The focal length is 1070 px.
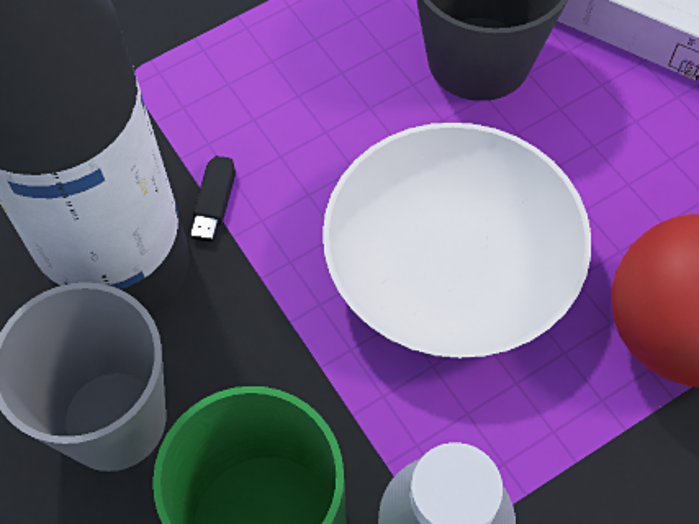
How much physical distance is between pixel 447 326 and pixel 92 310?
17.8 cm

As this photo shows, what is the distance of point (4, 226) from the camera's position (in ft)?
1.915

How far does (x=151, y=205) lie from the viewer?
1.599 feet

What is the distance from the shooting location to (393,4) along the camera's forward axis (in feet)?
2.135

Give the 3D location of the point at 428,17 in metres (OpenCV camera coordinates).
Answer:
(0.041, -0.128, 0.563)

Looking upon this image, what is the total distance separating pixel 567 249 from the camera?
1.810ft

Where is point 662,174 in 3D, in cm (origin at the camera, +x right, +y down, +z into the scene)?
(17.1, -4.8, 59.4)

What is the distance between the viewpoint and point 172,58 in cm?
63.4

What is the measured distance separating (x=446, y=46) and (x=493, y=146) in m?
0.059

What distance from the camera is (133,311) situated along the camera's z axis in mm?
478

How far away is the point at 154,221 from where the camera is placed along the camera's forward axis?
1.635ft

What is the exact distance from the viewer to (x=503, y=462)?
0.521m
